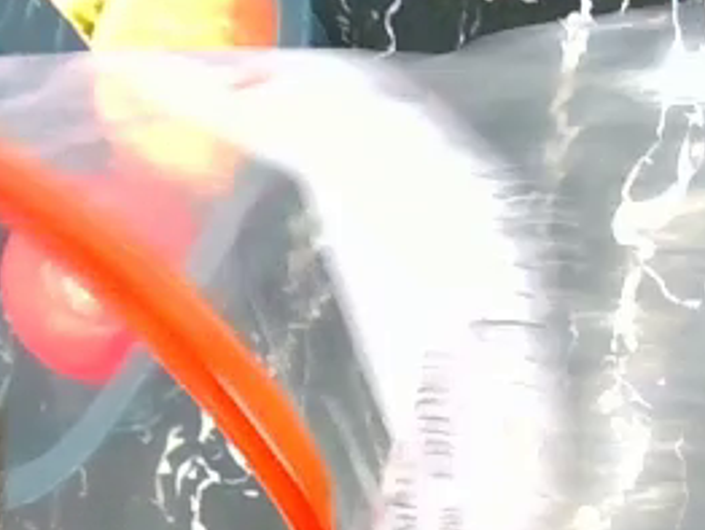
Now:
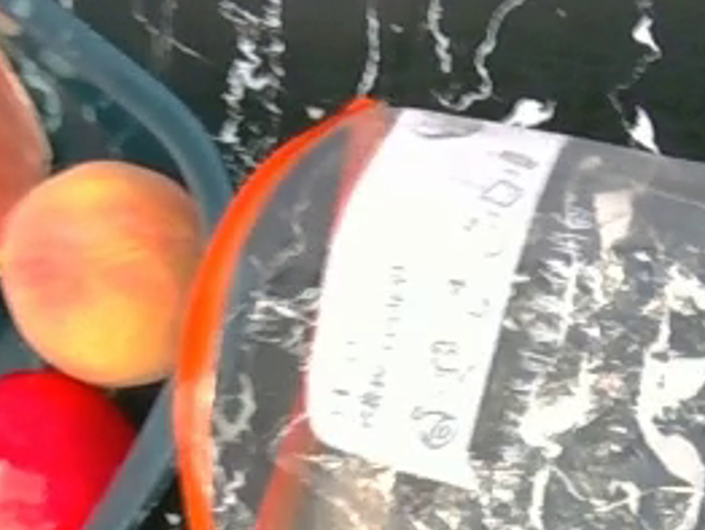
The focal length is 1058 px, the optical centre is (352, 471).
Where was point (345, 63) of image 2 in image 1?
out of view
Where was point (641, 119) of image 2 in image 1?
out of view
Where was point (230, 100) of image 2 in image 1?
out of view
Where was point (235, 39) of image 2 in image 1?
out of view
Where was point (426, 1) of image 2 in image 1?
out of view
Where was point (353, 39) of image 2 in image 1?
out of view
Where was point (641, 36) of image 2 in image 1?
out of view
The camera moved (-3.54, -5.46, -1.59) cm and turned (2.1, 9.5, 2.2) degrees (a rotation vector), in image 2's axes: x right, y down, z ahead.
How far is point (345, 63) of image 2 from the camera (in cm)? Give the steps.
Same point in image 1: out of view, so can't triangulate
Depth: about 40.1 cm
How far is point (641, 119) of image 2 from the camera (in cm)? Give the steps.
Same point in image 1: out of view, so can't triangulate
Depth: about 36.2 cm
